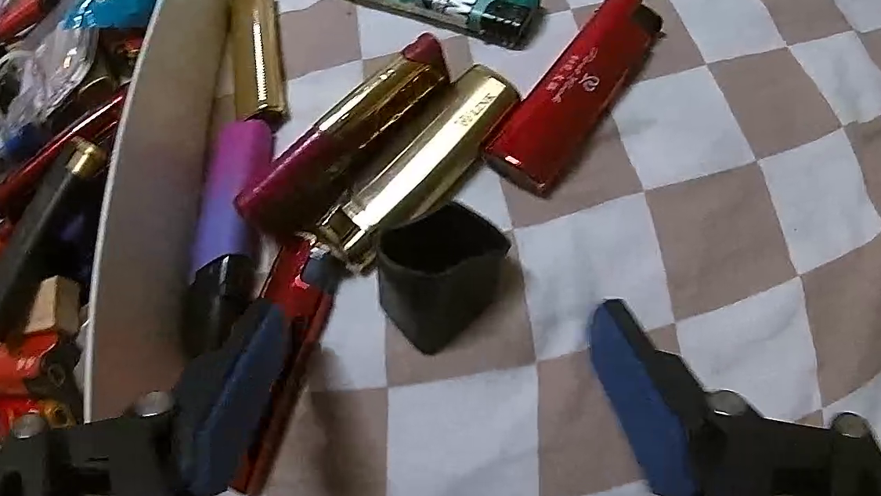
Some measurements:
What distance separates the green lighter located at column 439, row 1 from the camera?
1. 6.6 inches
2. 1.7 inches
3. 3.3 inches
1

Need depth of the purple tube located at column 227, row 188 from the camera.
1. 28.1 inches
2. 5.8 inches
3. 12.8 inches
2

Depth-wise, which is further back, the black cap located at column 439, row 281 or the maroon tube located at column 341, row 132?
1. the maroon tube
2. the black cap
1

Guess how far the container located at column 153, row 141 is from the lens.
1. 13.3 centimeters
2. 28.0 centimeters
1

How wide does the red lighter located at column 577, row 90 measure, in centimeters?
2.2 centimeters

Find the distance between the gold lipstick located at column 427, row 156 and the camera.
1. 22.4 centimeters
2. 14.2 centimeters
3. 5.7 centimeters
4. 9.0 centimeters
2

